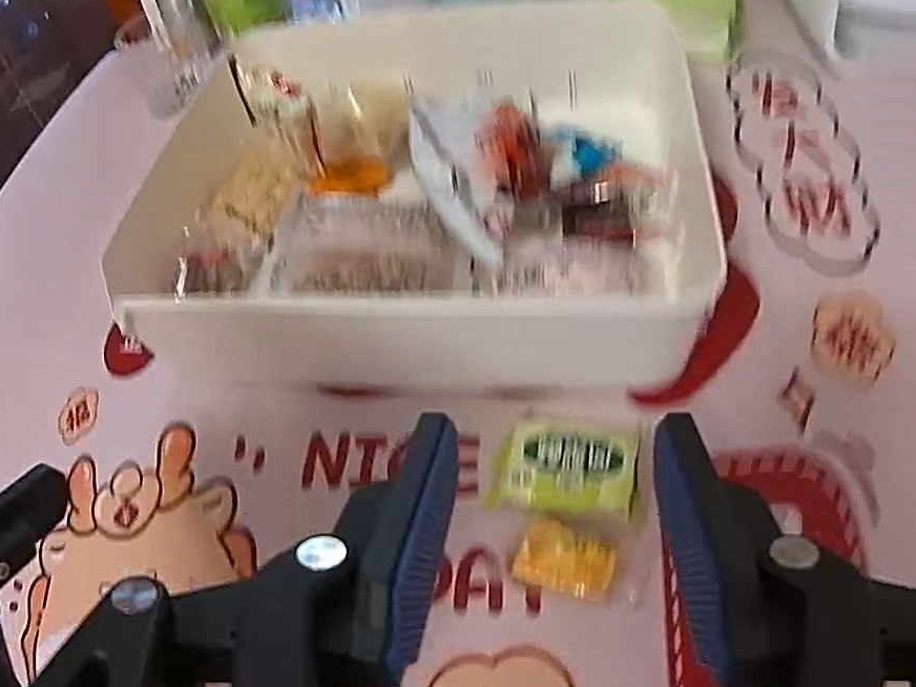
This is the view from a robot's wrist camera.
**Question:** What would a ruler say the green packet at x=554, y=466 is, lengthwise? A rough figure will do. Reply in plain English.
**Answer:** In real life, the green packet at x=554, y=466 is about 64 mm long.

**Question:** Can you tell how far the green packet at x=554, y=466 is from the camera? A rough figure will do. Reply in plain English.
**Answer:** From where the picture was taken, the green packet at x=554, y=466 is about 273 mm away.

